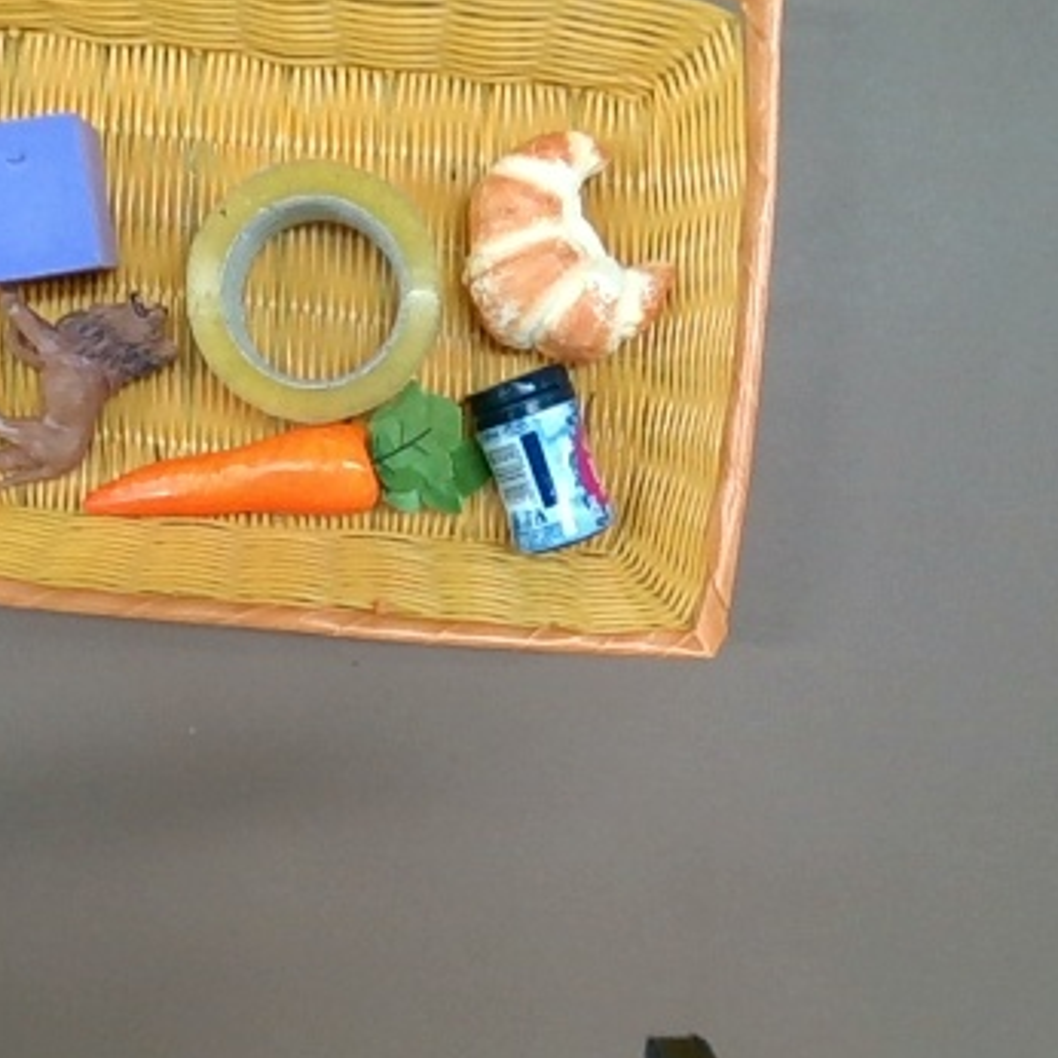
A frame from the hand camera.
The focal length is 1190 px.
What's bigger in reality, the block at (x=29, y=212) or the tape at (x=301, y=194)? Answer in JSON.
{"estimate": "tape"}
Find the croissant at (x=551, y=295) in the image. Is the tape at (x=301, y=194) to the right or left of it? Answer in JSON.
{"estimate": "left"}
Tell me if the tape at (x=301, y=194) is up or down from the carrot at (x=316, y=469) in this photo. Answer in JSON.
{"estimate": "up"}
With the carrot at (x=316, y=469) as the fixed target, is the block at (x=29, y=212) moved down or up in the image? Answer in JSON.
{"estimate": "down"}
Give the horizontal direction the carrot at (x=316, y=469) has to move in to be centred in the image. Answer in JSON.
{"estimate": "right"}
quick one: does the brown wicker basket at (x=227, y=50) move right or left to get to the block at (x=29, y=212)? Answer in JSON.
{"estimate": "left"}
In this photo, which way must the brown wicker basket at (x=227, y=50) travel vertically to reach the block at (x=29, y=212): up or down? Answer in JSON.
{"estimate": "down"}
